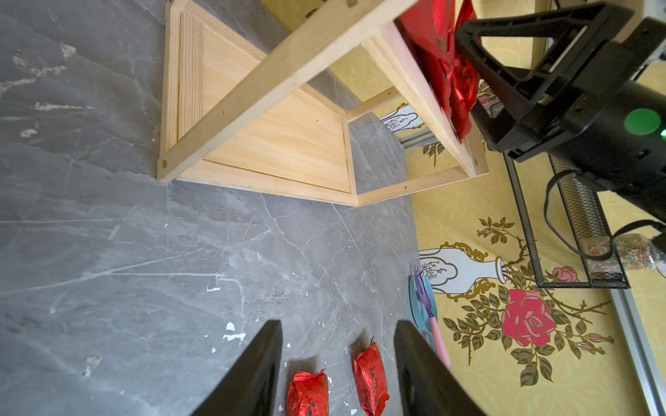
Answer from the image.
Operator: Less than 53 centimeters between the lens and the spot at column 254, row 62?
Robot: yes
